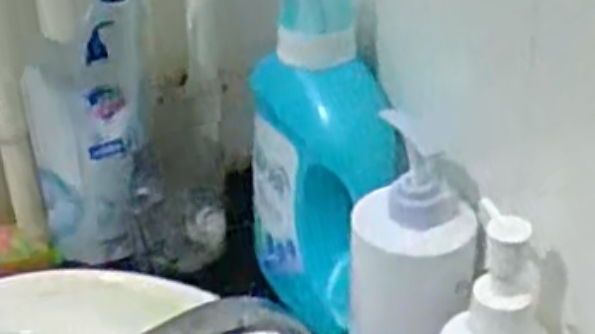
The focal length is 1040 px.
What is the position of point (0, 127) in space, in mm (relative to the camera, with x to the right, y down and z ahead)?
(-266, -35, 921)

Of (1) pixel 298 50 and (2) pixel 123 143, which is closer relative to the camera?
(1) pixel 298 50

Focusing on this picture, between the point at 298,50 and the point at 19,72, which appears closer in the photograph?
the point at 298,50

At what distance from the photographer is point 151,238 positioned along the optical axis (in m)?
0.908

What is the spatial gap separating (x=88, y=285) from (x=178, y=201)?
10.4 centimetres

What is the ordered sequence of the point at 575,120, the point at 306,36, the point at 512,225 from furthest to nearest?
the point at 306,36 → the point at 575,120 → the point at 512,225

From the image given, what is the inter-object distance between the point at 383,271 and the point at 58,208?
344mm

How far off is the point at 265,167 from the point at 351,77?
106 millimetres

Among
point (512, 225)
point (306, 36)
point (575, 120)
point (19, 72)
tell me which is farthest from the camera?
point (19, 72)

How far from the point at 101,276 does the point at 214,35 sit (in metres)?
0.252

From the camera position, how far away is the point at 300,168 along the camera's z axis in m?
0.798

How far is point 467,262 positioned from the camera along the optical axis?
2.207 ft

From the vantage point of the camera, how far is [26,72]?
86.9cm

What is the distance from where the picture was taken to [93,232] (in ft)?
2.971

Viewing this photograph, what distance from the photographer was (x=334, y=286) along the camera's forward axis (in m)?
0.804

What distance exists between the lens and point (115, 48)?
880mm

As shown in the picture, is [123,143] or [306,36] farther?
[123,143]

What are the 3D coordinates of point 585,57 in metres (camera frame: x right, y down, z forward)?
(0.178, -0.068, 0.659)

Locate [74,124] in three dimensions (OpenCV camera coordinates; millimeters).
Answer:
(-192, -37, 890)

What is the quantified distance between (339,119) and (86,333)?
258mm

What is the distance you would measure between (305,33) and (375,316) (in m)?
0.214

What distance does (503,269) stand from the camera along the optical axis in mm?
603

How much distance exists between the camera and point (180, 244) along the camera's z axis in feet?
3.034
